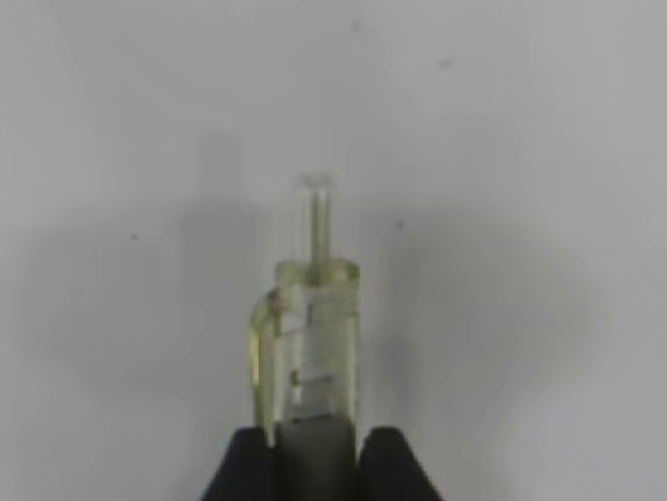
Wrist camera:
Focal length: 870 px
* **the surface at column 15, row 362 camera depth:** 13.5cm
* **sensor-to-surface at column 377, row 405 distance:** 14.0cm
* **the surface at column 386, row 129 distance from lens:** 12.9cm
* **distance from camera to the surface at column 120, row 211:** 12.9cm
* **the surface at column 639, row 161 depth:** 13.2cm
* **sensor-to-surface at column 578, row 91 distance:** 12.9cm
